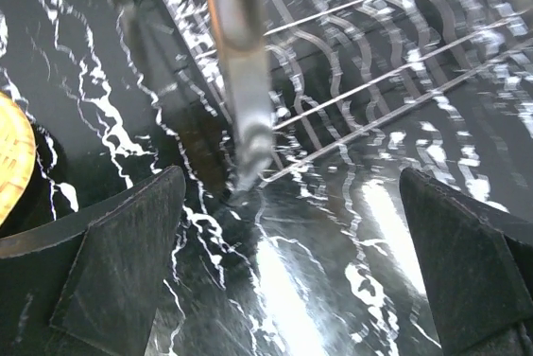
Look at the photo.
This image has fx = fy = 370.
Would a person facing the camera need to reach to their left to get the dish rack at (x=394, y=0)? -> yes
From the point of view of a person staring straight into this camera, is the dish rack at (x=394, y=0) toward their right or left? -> left
